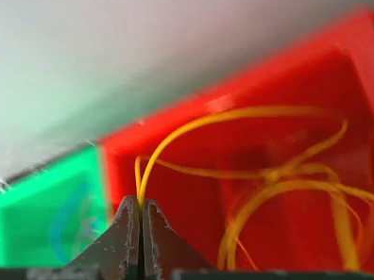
What's the 3D distance the spot at x=208, y=130 to the green bin near x=28, y=220? A rough figure will do.

Around 152mm.

How far off is the green bin near x=28, y=220 from whoever took this picture? A rough figure will do.

Around 239mm.

At what distance from the camera does the spot at x=115, y=39 appear? A rough figure will do.

Around 159mm.

When you look at this picture and think about how far things are from the camera, which would you say is nearer, the spot at x=56, y=6 or the spot at x=290, y=39?

The spot at x=56, y=6.

